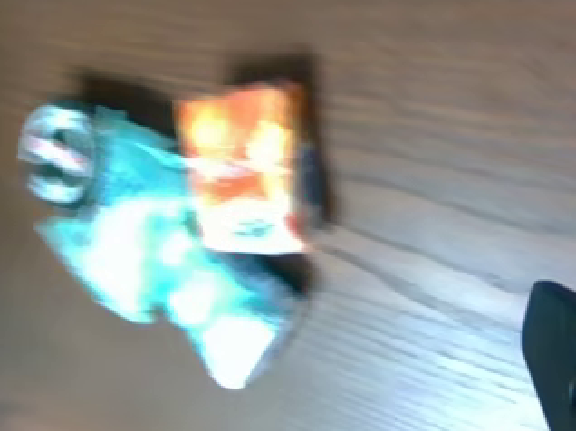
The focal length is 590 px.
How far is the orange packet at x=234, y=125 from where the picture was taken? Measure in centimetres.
26.2 cm.
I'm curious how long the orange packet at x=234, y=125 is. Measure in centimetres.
7.4 cm.
